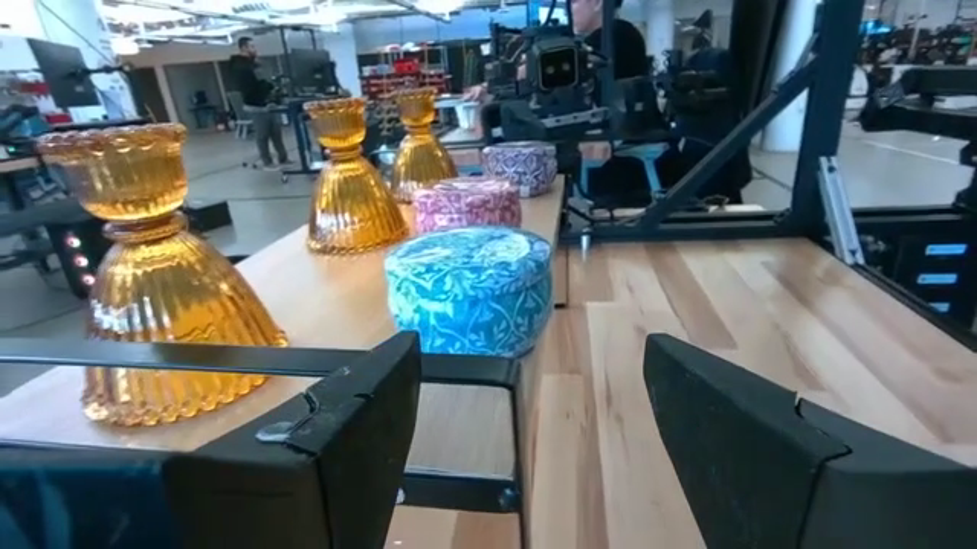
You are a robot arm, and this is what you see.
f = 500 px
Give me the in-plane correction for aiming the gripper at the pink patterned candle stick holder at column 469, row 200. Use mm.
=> Shift it 23 millimetres left and 5 millimetres up.
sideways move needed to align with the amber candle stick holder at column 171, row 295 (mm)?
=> It's 118 millimetres left.
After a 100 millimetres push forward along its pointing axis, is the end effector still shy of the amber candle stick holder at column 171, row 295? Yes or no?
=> No
